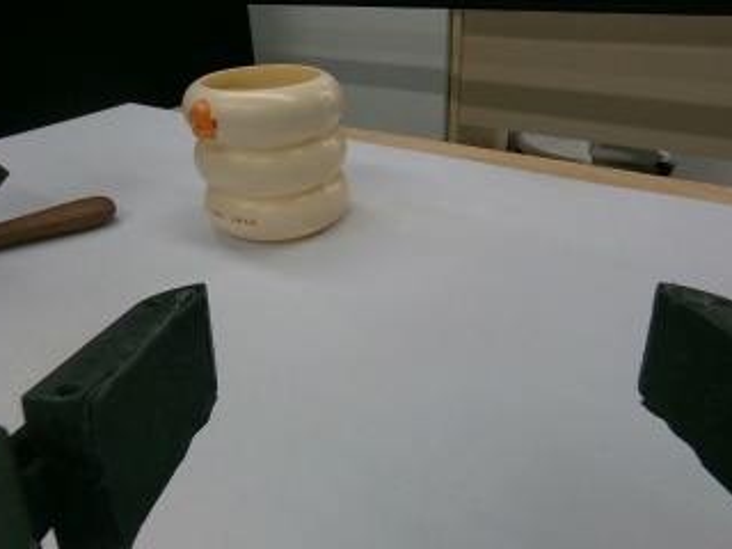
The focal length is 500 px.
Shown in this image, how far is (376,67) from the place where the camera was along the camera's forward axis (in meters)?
1.548

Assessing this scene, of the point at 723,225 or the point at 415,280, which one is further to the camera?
the point at 723,225

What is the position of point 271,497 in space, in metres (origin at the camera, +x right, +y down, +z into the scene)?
(-0.034, 0.081, 0.180)

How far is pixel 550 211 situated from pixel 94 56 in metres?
1.506

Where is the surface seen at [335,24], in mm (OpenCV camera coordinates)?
(-95, -782, 1549)

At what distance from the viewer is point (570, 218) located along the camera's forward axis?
35.1 centimetres

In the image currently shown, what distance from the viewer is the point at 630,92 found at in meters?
1.260

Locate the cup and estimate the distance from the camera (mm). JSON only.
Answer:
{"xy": [268, 147], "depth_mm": 303}

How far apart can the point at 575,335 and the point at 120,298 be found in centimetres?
25.2

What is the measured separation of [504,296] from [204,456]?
0.173m

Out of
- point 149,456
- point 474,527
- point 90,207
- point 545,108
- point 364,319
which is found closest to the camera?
point 149,456

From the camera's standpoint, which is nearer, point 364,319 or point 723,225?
point 364,319

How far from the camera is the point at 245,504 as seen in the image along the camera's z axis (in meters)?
0.179

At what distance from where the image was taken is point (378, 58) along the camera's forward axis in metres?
1.529

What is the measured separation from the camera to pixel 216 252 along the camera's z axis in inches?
13.16

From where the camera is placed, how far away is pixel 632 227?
0.336 m

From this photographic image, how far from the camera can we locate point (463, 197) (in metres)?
0.390

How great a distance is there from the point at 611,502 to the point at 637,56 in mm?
1344

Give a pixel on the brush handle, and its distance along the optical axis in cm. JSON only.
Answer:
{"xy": [12, 234], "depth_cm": 34.5}
